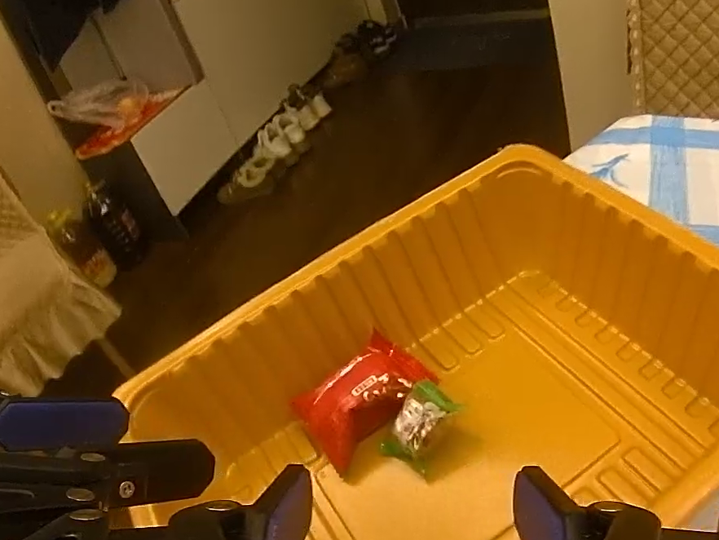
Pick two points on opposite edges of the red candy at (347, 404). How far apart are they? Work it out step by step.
Real size ≈ 6.3 cm
Edges: (313, 439), (403, 351)
Size in the image = √((403 − 313)² + (439 − 351)²) = 126 px
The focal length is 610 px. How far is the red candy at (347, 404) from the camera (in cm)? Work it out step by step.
Depth = focal length × real size ÷ size in the image = 610 × 6.3 ÷ 126 = 30.5 cm
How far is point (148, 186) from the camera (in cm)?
181.3
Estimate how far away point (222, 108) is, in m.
2.017
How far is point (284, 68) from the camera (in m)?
2.271
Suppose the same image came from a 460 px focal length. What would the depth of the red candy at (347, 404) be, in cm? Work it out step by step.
Depth = focal length × real size ÷ size in the image = 460 × 6.3 ÷ 126 = 23.0 cm
